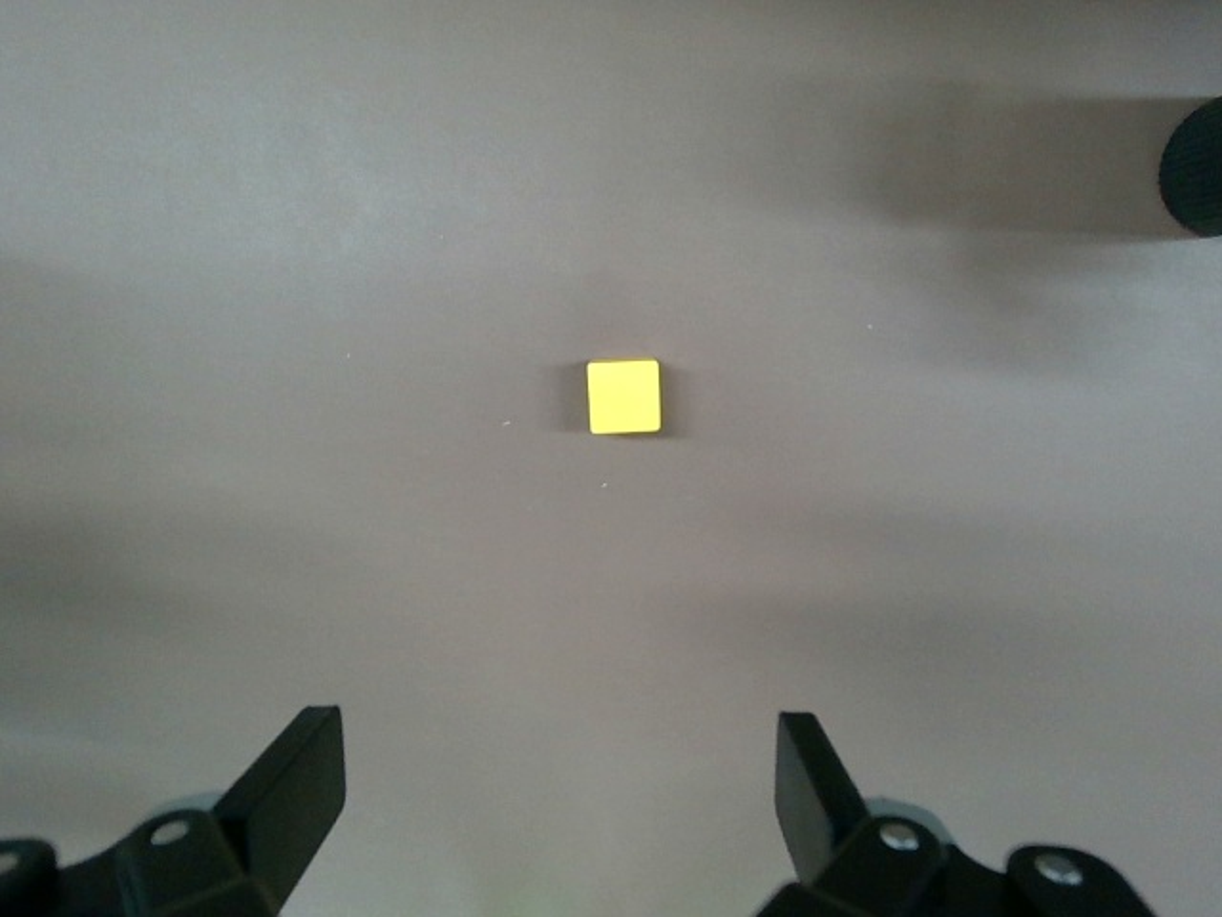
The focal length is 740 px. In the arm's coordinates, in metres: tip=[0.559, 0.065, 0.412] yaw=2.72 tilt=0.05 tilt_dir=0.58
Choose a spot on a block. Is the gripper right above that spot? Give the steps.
Block: at (623, 398)
Spot straight below the gripper: (611, 452)
Error right in the picture ≈ 0.010 m
Error up in the picture ≈ 0.046 m
Picture right, in the arm's axes = (cos(yaw), sin(yaw)) = (cos(2.72), sin(2.72)) = (-0.912, 0.409)
Picture up, in the arm's axes = (-sin(yaw), cos(yaw)) = (-0.409, -0.912)
Move = error right * picture right + error up * picture up = 0.010 * (-0.912, 0.409) + 0.046 * (-0.409, -0.912) = (-0.028, -0.038) m
New position = tip + move = (0.559, 0.065) + (-0.028, -0.038) = (0.531, 0.027) m
Distance to move = sqrt((-0.028)^2 + (-0.038)^2) = 0.047 m
Lined up (within 0.02 m)? 0.047 >= 0.02, so no
